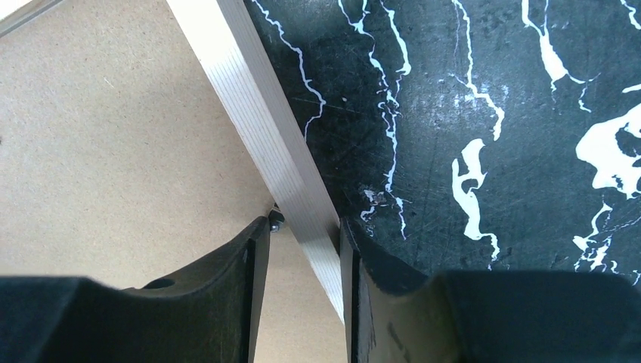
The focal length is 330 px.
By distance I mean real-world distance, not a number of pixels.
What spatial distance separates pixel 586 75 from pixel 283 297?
16.4cm

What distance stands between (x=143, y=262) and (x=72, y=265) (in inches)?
1.91

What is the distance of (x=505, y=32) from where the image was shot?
10.6 centimetres

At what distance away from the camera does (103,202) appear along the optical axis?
0.522ft

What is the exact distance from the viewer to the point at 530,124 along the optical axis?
0.121 m

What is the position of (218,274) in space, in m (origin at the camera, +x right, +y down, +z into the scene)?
(-0.025, 0.022, 0.080)

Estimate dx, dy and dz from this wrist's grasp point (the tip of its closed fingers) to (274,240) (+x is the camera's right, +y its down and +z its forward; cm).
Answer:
(-1.4, 0.9, 0.8)

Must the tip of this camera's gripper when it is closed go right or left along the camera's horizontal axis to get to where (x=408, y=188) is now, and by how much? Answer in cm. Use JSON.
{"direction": "right", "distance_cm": 4.6}

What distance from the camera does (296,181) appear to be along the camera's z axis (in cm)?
12.5

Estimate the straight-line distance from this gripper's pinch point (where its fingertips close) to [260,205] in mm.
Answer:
21

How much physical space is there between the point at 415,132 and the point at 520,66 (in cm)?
4.1

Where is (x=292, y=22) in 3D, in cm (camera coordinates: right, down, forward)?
(-1.0, -5.6, 11.2)

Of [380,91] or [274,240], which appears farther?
[274,240]

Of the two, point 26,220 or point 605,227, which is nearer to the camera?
point 605,227

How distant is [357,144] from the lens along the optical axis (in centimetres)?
13.4

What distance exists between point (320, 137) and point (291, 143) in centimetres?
1.7

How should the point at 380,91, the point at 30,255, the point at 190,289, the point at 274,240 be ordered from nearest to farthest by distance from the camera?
the point at 190,289 → the point at 380,91 → the point at 274,240 → the point at 30,255

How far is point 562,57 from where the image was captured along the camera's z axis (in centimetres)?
10.7

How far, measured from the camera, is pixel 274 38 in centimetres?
11.6

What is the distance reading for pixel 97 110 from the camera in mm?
131

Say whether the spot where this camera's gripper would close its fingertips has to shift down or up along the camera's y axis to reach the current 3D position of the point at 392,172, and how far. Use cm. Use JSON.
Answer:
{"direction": "up", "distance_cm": 2.3}

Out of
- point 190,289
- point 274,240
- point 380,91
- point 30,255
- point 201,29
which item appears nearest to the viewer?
point 190,289

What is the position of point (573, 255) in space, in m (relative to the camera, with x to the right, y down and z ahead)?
(0.118, 0.033, 0.151)

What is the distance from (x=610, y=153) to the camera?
4.82 inches

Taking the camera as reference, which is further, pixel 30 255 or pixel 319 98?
pixel 30 255

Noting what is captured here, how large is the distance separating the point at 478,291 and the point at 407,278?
4.5cm

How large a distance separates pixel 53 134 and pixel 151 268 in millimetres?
82
